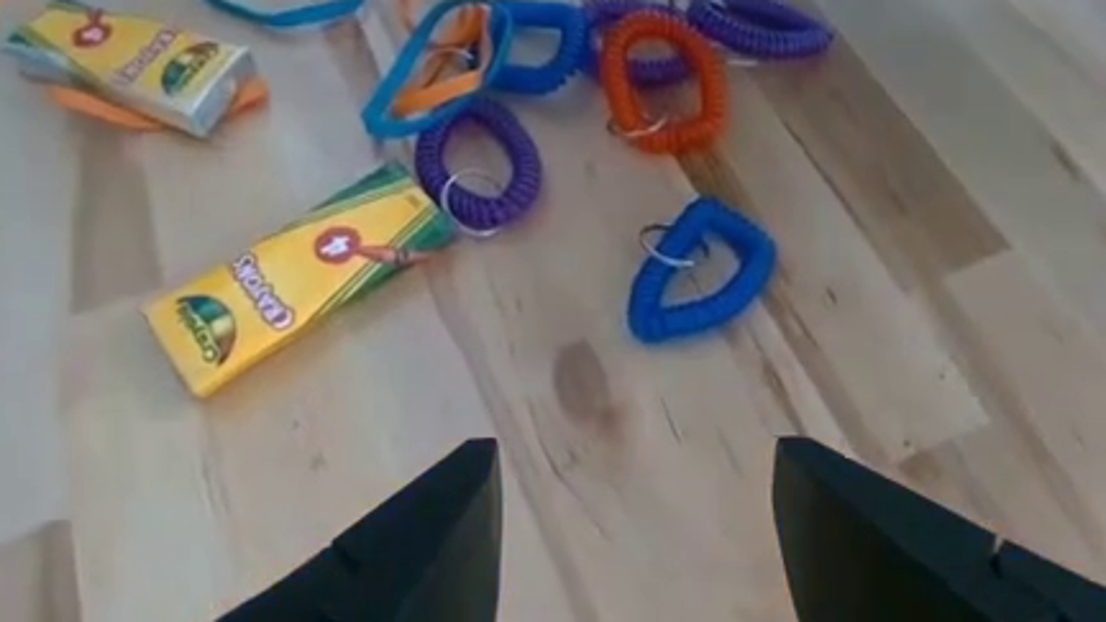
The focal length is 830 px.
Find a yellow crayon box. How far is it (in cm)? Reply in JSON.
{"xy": [226, 321], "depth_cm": 25.8}
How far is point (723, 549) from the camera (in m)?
0.23
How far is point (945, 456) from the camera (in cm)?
24.4
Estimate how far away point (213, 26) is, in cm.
34.2
